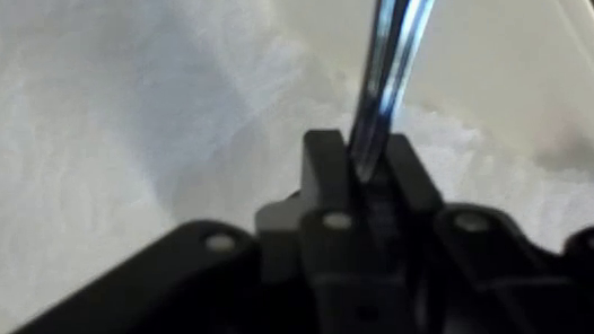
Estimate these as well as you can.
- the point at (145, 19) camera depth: 9.0 inches
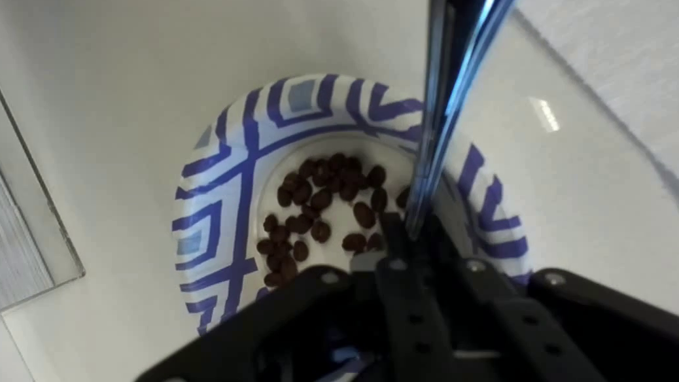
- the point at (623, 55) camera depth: 6.4 inches
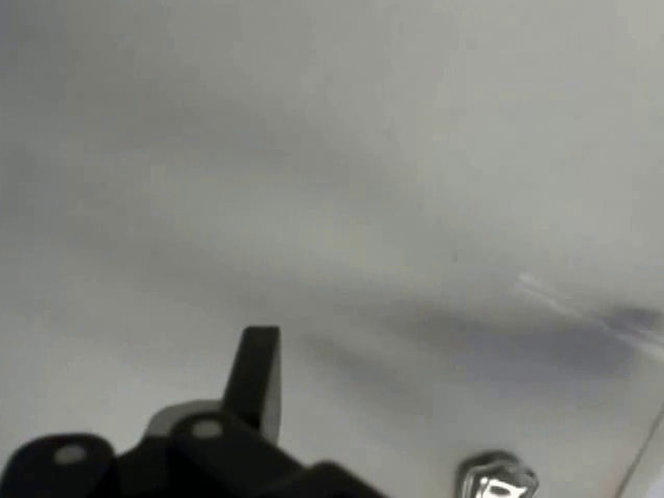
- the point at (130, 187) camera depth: 7.0 inches
